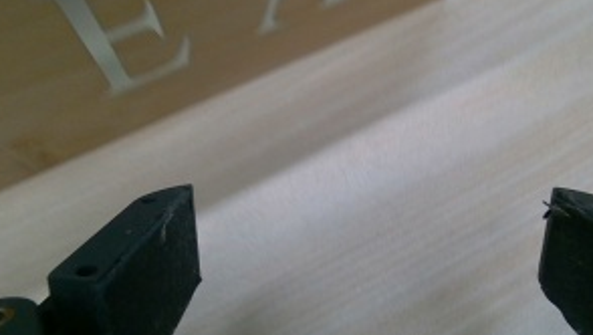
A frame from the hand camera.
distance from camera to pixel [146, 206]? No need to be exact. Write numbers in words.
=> nine centimetres
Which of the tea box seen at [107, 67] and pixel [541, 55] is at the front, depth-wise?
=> the tea box seen at [107, 67]
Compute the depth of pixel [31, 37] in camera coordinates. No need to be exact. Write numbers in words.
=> eleven centimetres
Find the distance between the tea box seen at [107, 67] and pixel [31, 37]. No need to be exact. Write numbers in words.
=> two centimetres
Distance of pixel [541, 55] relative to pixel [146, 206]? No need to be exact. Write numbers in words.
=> fourteen centimetres
